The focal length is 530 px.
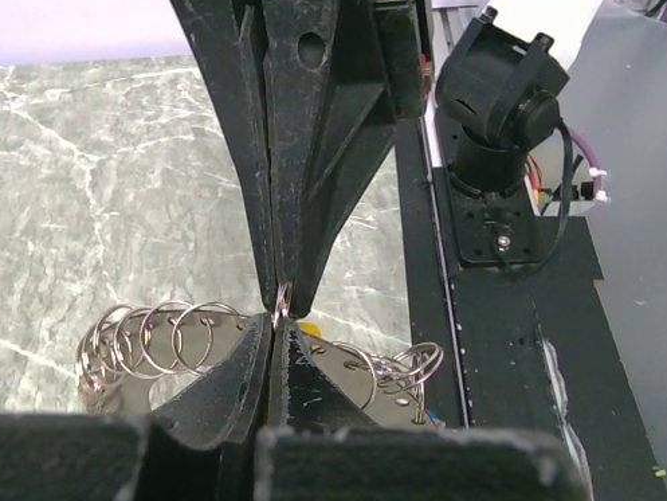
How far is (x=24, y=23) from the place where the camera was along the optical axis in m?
0.67

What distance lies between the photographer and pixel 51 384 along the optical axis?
1.322 ft

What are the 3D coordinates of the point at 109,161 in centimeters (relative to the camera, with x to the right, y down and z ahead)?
(-24.1, -9.5, 55.1)

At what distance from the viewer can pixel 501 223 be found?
0.47 meters

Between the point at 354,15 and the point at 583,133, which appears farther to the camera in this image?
the point at 583,133

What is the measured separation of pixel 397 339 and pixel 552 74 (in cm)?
22.3

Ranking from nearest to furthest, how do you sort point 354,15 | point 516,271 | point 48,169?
point 354,15, point 516,271, point 48,169

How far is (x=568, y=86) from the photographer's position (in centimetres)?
58.2

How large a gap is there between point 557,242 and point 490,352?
10.0cm

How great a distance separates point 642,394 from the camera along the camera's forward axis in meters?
0.38

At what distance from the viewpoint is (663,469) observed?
0.35 meters

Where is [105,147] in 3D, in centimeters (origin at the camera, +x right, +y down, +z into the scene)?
(-25.1, -11.3, 56.4)

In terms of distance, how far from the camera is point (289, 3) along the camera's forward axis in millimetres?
127

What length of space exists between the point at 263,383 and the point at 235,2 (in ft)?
0.31

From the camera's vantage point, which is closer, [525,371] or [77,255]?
[525,371]

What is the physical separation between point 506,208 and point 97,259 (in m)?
0.37

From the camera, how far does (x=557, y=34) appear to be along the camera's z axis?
1.209 ft

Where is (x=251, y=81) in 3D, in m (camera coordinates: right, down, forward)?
(-0.022, -0.045, 0.140)

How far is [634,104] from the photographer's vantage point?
0.56 m

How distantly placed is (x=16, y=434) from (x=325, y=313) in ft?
1.32

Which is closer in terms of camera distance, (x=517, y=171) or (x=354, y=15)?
(x=354, y=15)

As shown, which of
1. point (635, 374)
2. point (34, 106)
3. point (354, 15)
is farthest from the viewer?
point (34, 106)

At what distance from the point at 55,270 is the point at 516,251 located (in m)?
0.41
